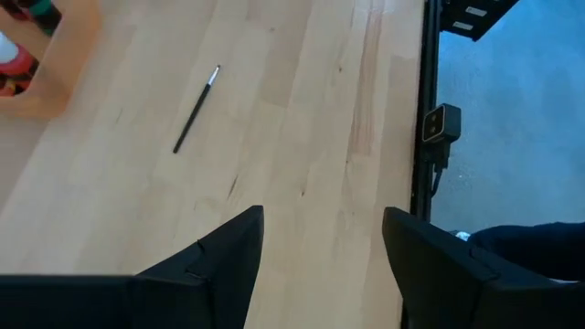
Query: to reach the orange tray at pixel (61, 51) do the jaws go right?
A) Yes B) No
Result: B
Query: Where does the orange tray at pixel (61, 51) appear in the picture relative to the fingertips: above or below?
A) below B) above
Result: B
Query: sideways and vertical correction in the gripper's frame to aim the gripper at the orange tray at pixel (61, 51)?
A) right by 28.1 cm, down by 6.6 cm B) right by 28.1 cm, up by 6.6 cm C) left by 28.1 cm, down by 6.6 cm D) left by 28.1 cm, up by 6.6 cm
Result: D
